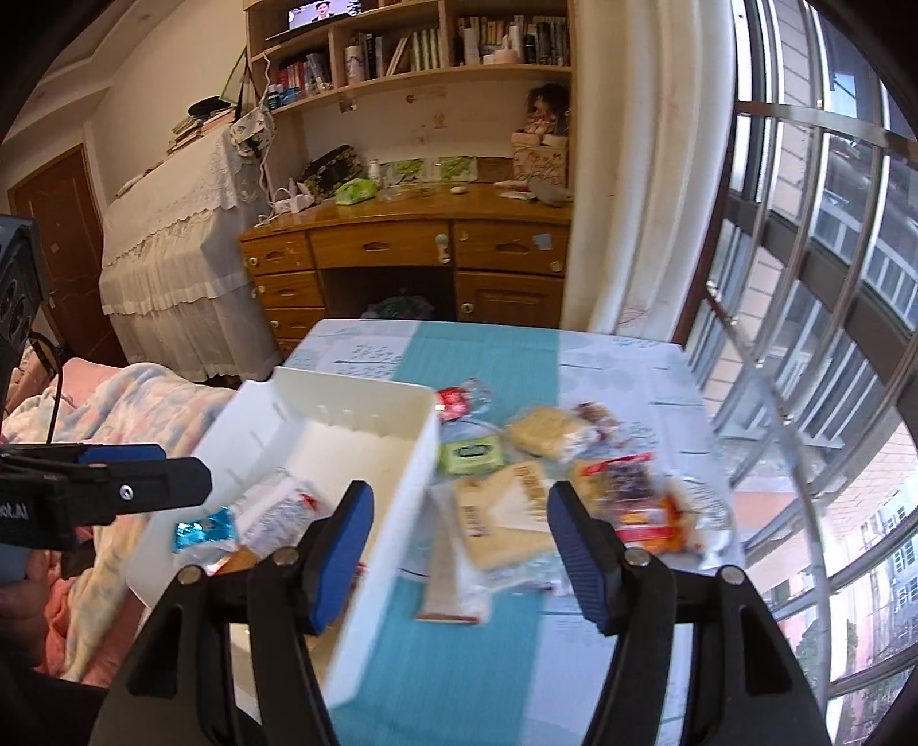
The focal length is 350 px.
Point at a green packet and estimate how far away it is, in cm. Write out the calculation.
Pixel: (471, 454)
Edge pixels: (441, 461), (502, 451)
Span in the image = sqrt((502 - 441)**2 + (461 - 451)**2) = 62 px
Real span ~ 6.6 cm
Depth = focal length * real span / span in the image = 350 * 6.6 / 62 = 37.3 cm
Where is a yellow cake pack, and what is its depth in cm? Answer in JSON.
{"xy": [545, 428], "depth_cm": 35.9}
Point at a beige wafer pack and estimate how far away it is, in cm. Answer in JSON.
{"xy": [505, 511], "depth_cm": 28.7}
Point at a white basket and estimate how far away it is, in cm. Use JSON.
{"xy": [356, 385], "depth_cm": 36.6}
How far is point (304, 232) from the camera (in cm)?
98.2
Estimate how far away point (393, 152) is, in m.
1.197
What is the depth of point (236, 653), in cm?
21.2
